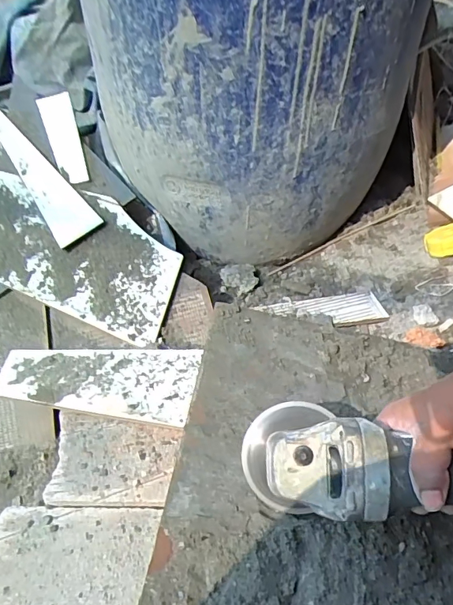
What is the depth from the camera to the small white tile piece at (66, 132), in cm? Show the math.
Edges: (52, 95), (76, 184)
Actual span across the line of sight ≈ 16.2 cm
Apparent span = √((76 - 52)² + (184 - 95)²) = 92 px
Focal length ≈ 460 px
Distance from the camera = focal length × actual span / apparent span = 460 × 16.2 / 92 = 81.0 cm
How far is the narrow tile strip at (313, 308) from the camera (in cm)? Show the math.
Edges: (253, 309), (376, 297)
Actual span across the line of sight ≈ 18.8 cm
Apparent span = √((376 - 253)² + (309 - 297)²) = 124 px
Distance from the camera = focal length × actual span / apparent span = 460 × 18.8 / 124 = 69.7 cm
